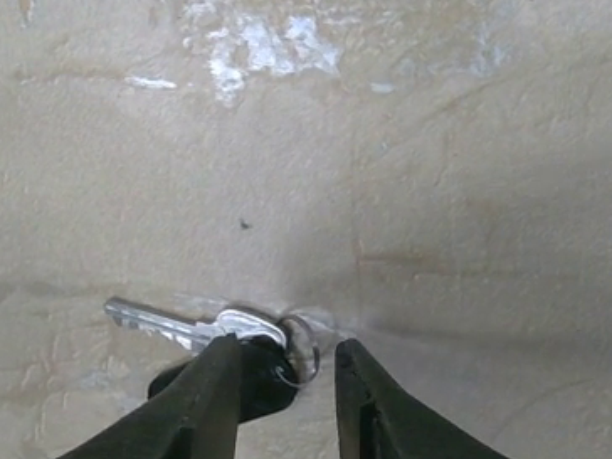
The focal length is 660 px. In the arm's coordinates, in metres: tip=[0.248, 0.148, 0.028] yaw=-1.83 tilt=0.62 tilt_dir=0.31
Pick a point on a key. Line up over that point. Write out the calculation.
Key: pixel (160, 325)
Spot straight below the gripper: (318, 326)
Offset right in the image ≈ -0.045 m
Offset up in the image ≈ -0.006 m
Image right, in the arm's axes = (cos(yaw), sin(yaw)) = (cos(-1.83), sin(-1.83)) = (-0.256, -0.967)
Image up, in the arm's axes = (-sin(yaw), cos(yaw)) = (0.967, -0.256)
Move = offset right * image right + offset up * image up = -0.045 * (-0.256, -0.967) + (-0.006) * (0.967, -0.256) = (0.006, 0.045) m
Goal = tip + move = (0.248, 0.148) + (0.006, 0.045) = (0.254, 0.193) m
Distance to move = sqrt(0.006^2 + 0.045^2) = 0.045 m
Already lined up (within 0.02 m)? 0.045 >= 0.02, so no
